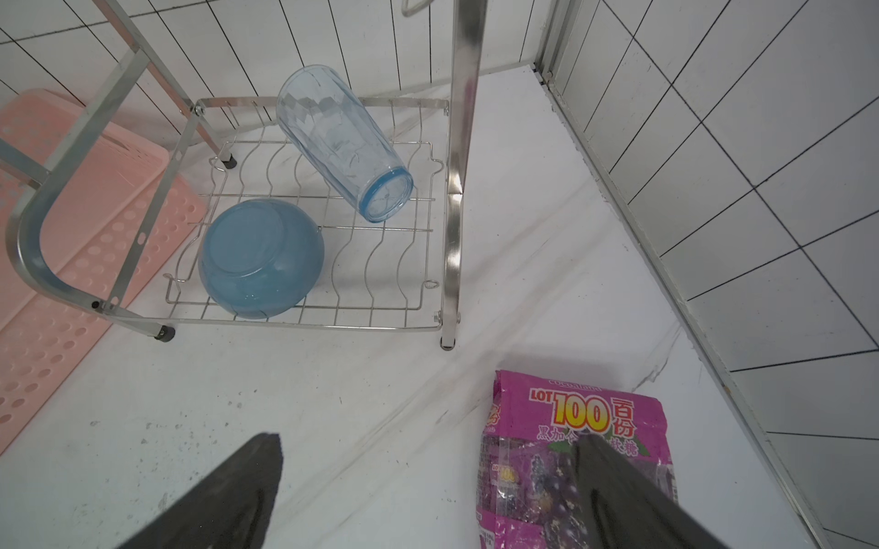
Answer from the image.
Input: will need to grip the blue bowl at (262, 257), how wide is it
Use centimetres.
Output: ~10.3 cm
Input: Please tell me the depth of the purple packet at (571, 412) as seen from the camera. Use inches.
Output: ~9.6 in
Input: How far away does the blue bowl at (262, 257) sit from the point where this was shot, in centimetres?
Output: ~26.5 cm
